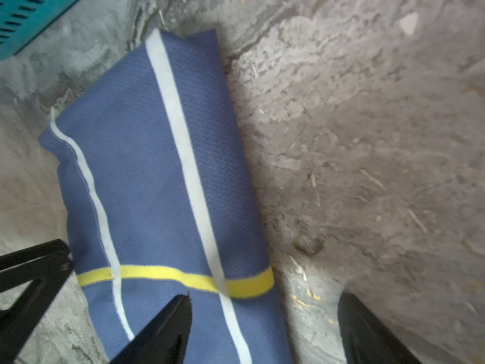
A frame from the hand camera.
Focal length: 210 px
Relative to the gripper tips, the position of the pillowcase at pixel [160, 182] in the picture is higher.
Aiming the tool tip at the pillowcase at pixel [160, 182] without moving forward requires 2 inches left and 2 inches up.
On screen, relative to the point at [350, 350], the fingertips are higher.
